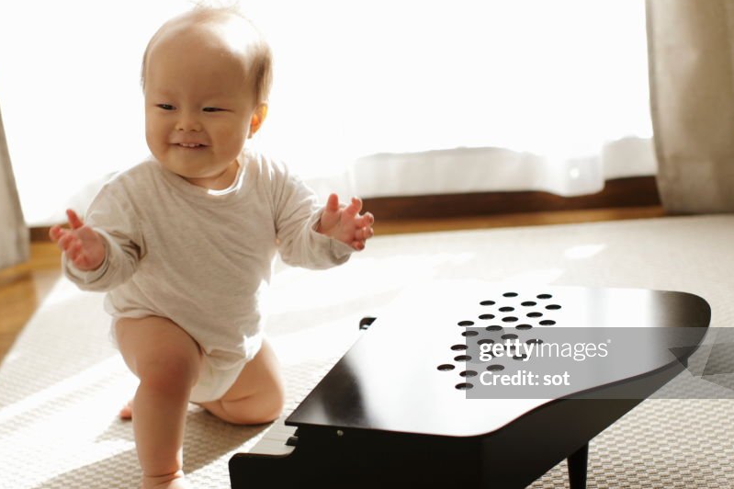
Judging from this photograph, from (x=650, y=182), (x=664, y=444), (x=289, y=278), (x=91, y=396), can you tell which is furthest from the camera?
(x=650, y=182)

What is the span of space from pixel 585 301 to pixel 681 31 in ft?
3.65

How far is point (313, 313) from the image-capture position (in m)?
1.59

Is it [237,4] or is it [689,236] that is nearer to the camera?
[237,4]

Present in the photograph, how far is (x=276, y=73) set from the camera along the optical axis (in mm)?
2020

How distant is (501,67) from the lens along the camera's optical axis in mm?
2060

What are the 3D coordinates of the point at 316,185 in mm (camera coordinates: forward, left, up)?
(2085, 108, 126)

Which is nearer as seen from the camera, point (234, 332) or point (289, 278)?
point (234, 332)

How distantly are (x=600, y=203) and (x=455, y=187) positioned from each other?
336 millimetres

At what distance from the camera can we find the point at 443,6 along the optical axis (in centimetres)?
204

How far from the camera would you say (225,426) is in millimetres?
1203

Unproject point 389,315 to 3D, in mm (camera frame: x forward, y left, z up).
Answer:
(1044, -24, -76)

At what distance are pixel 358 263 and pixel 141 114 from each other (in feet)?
1.92

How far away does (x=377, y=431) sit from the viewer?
0.79 m

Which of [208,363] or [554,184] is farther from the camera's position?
[554,184]

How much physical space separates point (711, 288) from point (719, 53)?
1.99 ft

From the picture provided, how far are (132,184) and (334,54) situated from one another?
103 centimetres

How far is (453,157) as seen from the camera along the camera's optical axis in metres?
2.15

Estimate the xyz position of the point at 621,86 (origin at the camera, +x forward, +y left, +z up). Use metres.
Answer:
(2.06, -0.54, 0.33)

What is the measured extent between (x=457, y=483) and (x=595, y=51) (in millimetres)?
1450

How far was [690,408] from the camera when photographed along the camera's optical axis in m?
1.16

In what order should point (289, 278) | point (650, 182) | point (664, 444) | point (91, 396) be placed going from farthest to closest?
1. point (650, 182)
2. point (289, 278)
3. point (91, 396)
4. point (664, 444)

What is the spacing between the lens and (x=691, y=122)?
1.99 metres
